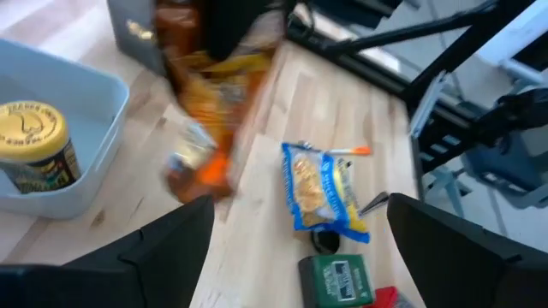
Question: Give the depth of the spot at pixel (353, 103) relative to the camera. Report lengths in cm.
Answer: ~57.9 cm.

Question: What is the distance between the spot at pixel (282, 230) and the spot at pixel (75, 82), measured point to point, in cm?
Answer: ~29.2 cm.

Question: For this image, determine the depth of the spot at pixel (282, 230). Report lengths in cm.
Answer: ~36.3 cm.

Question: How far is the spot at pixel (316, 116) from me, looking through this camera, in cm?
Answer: ~51.0 cm.

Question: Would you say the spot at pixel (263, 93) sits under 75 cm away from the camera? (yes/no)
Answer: Yes.

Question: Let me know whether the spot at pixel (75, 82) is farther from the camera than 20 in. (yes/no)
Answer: No.

